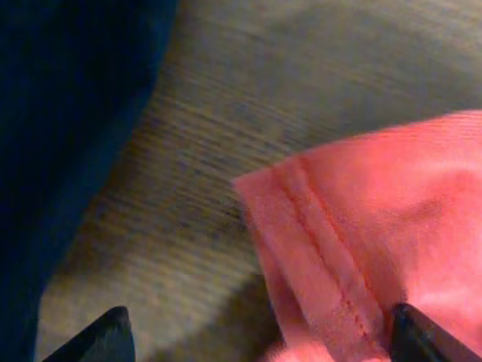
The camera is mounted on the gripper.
Question: How far does the arm still need to advance before the fingertips are even with the dark blue garment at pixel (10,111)? In millimetres, please. Leave out the unit.
Answer: 12

Question: how far up or down should you move the gripper, in its own frame, to line up on the dark blue garment? In millimetres, please.
Answer: up 44

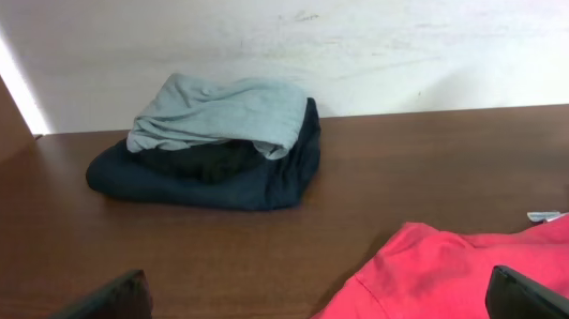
Question: How far does the arm still need to advance before the fingertips are even with the dark blue garment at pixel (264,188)? In millimetres, please. Leave out the unit.
Answer: 271

Question: how far up or down should you move the gripper, in its own frame, to line up on the T-shirt at pixel (407,308)? In millimetres, please.
Answer: down 143

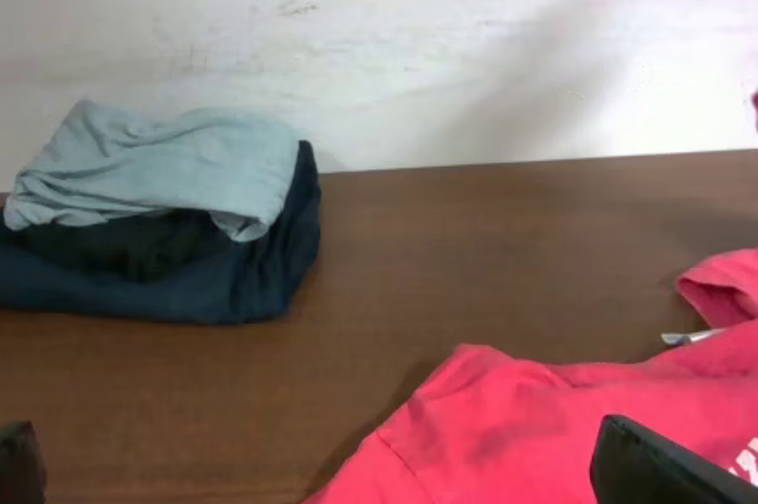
Question: How far does the arm still need to advance before the fingertips are even with the T-shirt at pixel (463,485)? In millimetres, please. Leave out the unit.
Answer: 120

Question: how far up or down should you move the gripper, in its own frame, to line up on the T-shirt at pixel (463,485)? In millimetres, please.
Answer: down 147

